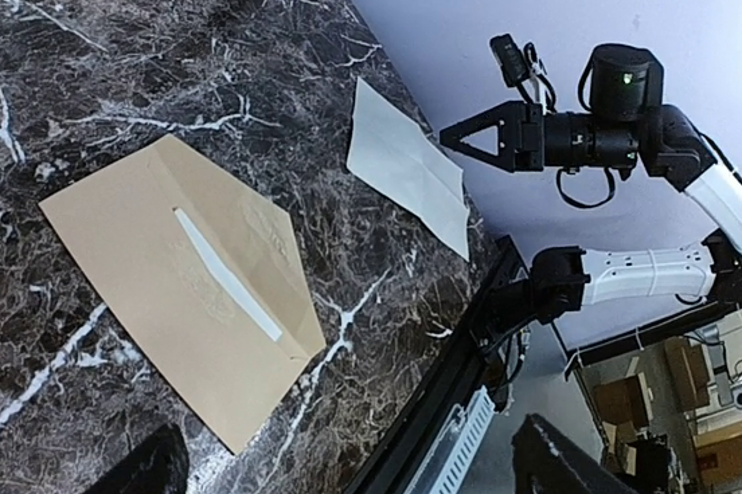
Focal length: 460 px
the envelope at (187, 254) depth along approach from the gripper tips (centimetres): 21.9
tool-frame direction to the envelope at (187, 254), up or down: down
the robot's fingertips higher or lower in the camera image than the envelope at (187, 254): lower
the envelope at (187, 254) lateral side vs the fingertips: left
